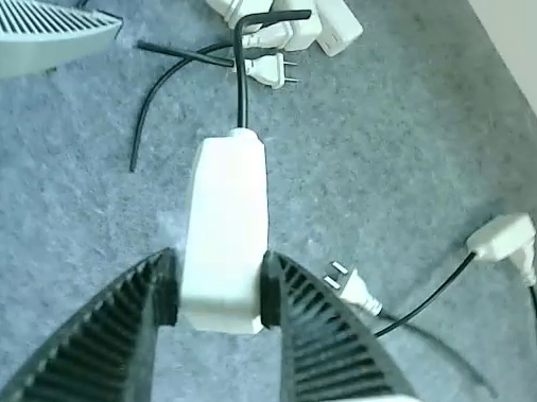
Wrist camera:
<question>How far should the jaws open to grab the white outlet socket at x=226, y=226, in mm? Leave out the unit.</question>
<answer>23</answer>
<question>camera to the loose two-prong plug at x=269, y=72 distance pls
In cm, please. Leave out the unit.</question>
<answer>33.7</answer>
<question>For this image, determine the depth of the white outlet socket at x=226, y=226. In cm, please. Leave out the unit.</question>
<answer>13.8</answer>
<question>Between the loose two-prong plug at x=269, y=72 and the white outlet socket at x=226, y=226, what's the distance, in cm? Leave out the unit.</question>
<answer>21.9</answer>
